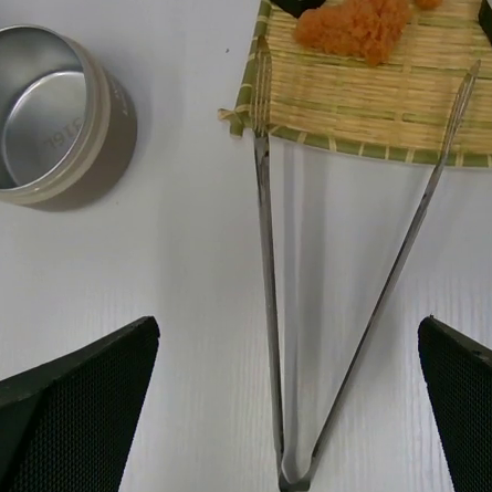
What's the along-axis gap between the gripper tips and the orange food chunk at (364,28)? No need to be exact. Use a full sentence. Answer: The forward distance from the fingertips along the gripper's pointing direction to the orange food chunk at (364,28) is 19 cm.
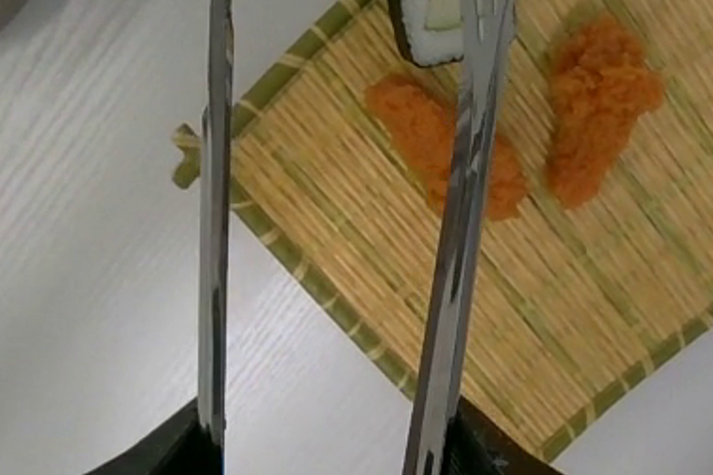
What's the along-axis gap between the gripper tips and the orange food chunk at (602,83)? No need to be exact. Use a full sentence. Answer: The forward distance from the fingertips along the gripper's pointing direction to the orange food chunk at (602,83) is 15 cm.
